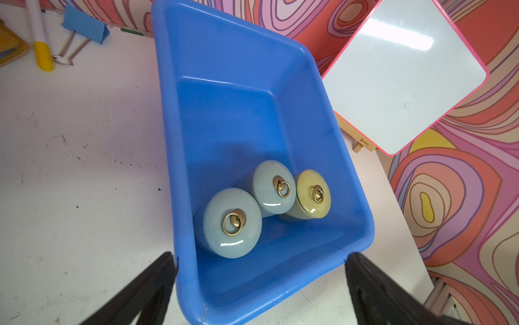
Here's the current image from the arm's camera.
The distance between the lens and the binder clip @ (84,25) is 29.3 cm.
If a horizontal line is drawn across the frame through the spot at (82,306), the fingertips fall above it.
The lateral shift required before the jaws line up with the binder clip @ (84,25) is 28.5 cm left.
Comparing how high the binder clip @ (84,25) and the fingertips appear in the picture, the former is higher.
